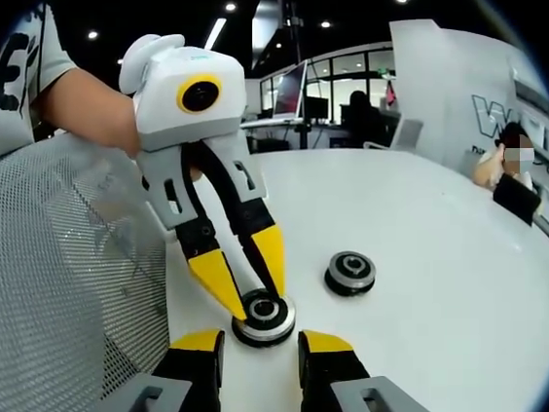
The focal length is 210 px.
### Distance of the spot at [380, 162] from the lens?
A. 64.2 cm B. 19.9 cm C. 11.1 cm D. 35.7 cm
A

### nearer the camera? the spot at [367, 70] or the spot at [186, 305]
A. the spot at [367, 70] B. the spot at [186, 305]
B

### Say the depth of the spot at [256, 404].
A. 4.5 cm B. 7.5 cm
B

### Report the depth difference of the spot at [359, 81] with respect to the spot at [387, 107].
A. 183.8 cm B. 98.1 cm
B

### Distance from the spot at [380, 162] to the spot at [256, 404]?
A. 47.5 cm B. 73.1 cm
B

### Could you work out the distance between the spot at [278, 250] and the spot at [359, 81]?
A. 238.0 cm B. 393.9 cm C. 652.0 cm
B

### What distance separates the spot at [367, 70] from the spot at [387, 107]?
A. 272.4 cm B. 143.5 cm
B

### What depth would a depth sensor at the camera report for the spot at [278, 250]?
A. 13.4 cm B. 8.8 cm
A

